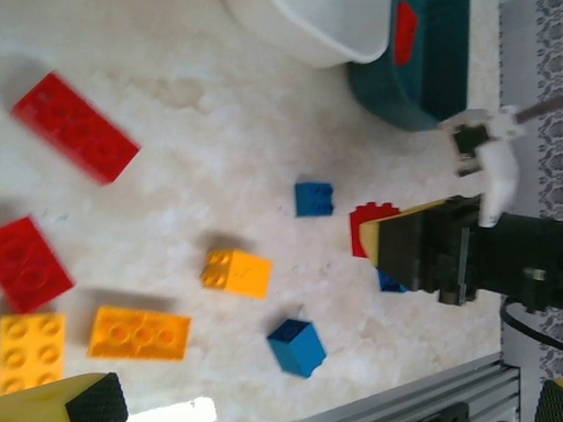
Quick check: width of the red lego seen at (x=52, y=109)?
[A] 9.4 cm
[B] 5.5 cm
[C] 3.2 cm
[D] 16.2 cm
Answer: C
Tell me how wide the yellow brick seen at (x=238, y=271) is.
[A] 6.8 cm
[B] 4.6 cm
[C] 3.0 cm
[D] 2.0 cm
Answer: C
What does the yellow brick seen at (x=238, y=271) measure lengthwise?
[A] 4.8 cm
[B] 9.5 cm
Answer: A
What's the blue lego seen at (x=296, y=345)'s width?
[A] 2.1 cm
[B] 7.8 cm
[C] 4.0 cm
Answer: C
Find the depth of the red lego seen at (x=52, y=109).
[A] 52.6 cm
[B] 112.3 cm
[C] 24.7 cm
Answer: C
